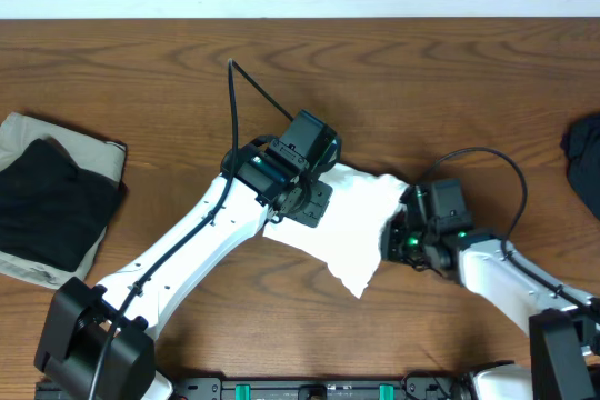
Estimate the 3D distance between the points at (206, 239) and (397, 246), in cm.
42.3
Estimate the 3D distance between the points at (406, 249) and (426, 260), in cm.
4.0
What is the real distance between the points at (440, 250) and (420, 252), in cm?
10.6
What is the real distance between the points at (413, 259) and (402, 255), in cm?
2.2
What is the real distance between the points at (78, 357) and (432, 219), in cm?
50.2
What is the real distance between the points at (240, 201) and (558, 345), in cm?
31.6
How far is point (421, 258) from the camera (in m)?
0.78
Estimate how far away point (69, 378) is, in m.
0.45
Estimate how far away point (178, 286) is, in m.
0.45
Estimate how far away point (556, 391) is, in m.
0.45
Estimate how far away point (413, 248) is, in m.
0.79
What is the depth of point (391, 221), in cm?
81.3
